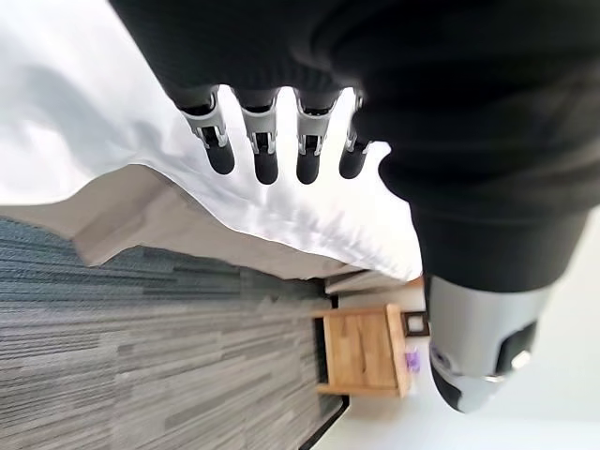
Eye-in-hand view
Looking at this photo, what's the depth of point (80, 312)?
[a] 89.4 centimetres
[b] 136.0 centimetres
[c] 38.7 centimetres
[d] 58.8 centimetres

[d]

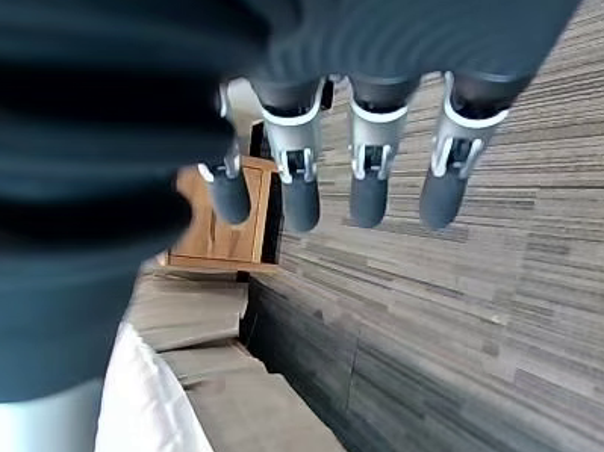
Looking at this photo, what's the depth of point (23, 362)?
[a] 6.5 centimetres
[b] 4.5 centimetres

[a]

